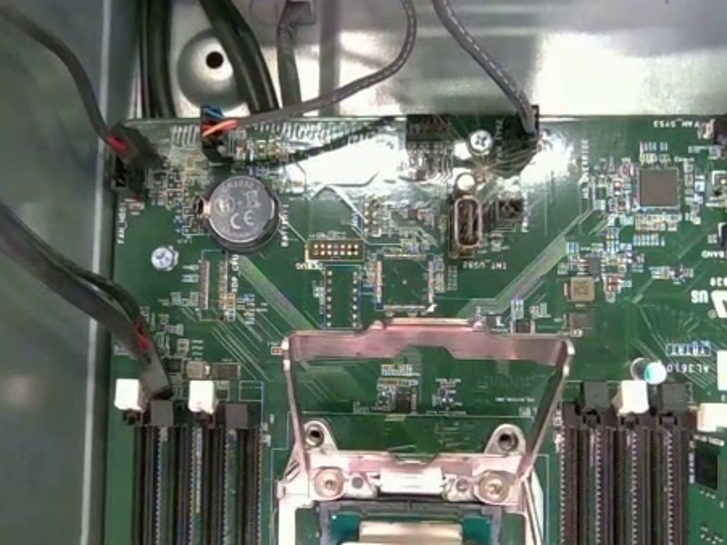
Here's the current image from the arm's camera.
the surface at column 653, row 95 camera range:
8.3 in.
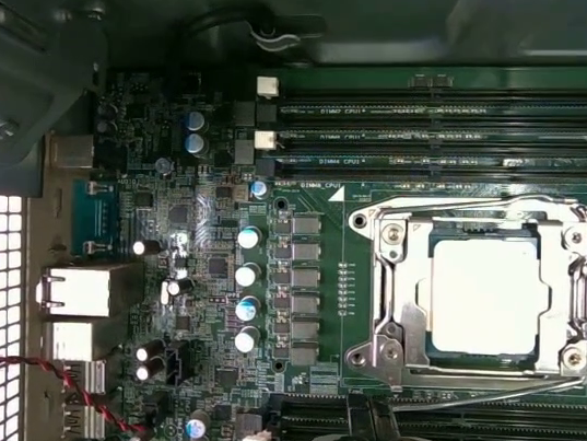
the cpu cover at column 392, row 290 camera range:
6.6 in.
